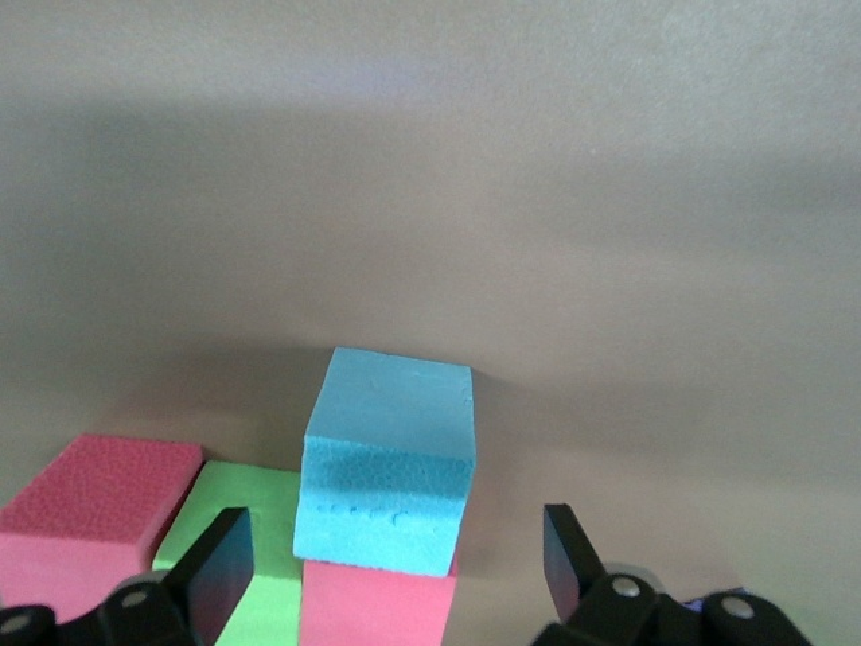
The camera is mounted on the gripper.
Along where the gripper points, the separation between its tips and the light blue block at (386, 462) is 0.9 cm.
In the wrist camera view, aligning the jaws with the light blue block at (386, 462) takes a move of 0.5 cm to the left and 1.4 cm up.
